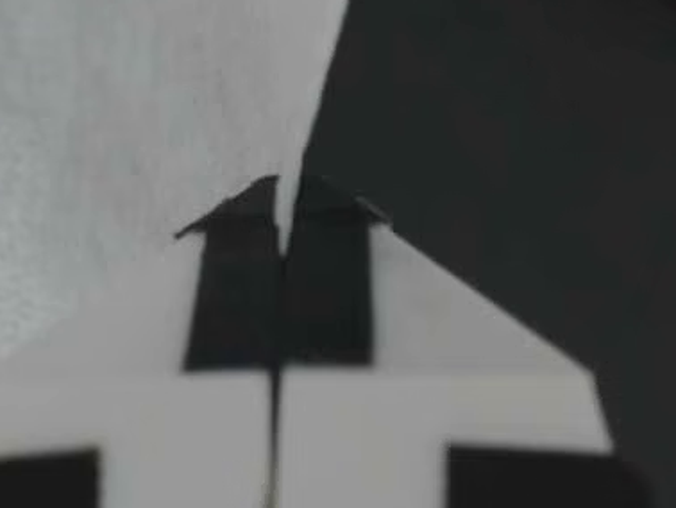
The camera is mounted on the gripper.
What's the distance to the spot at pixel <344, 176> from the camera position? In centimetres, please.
25.9 centimetres

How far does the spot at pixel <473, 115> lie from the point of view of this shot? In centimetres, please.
27.5 centimetres

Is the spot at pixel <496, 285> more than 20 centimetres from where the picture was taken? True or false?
True

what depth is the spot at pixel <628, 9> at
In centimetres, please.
30.2 centimetres

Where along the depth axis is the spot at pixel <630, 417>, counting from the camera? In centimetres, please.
27.3 centimetres

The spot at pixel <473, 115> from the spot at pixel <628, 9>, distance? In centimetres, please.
6.0 centimetres

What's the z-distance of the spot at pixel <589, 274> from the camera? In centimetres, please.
27.8 centimetres

